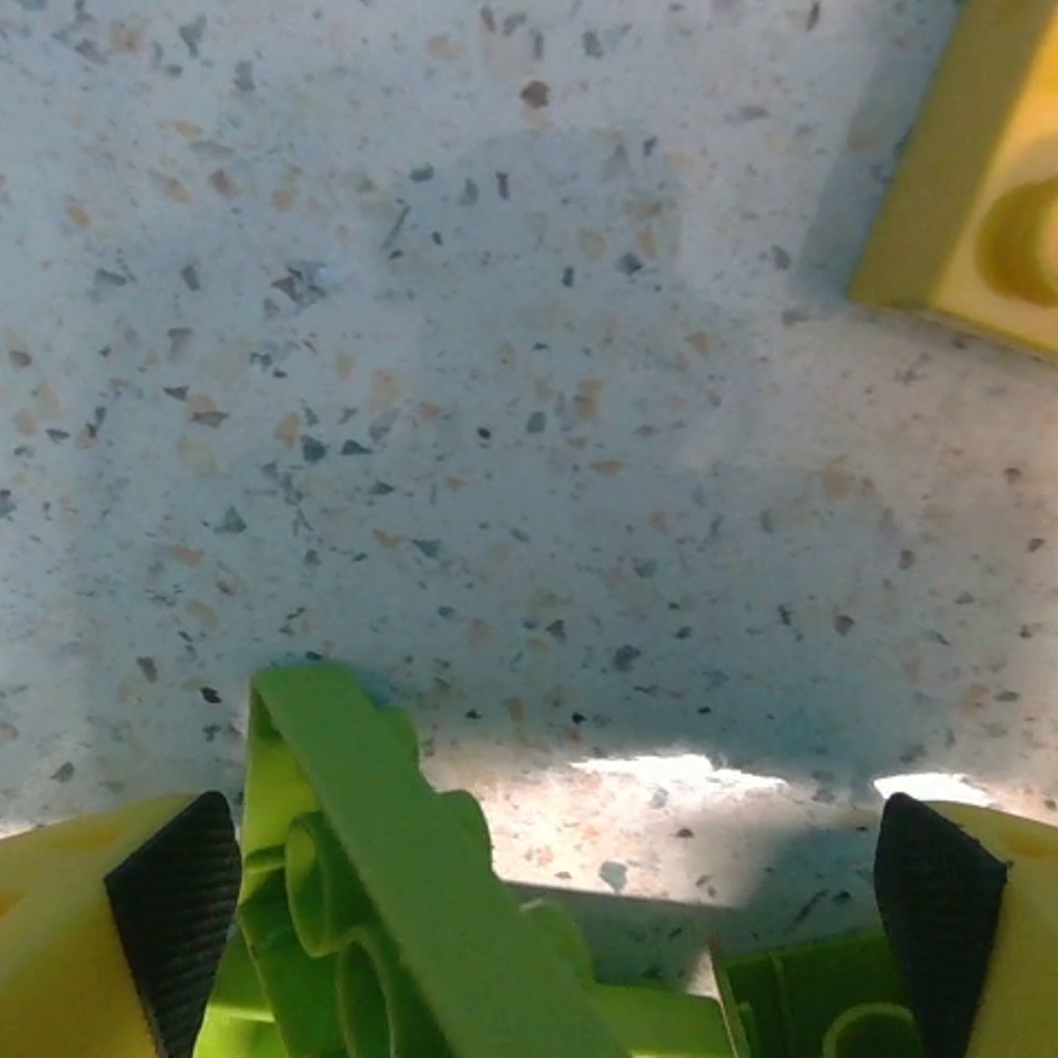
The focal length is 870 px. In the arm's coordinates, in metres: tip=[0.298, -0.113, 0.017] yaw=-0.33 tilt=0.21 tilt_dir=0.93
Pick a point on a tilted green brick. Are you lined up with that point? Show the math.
Tilted green brick: at (369, 848)
Going straight down, the gripper lands at: (553, 803)
Gap right in the picture ≈ -0.017 m
Gap up in the picture ≈ 0.012 m, after correcting for the viewing angle (in raw pixels, the point is below the landing spot)
Picture right, in the arm's axes = (cos(yaw), sin(yaw)) = (cos(-0.33), sin(-0.33)) = (0.946, -0.324)
Picture up, in the arm's axes = (-sin(yaw), cos(yaw)) = (0.324, 0.946)
Move = gap right * picture right + gap up * picture up = -0.017 * (0.946, -0.324) + 0.012 * (0.324, 0.946) = (-0.012, 0.017) m
New position = tip + move = (0.298, -0.113) + (-0.012, 0.017) = (0.286, -0.096) m
Length of the move = sqrt((-0.012)^2 + 0.017^2) = 0.021 m
Lined up (within 0.02 m)? 0.021 >= 0.02, so no
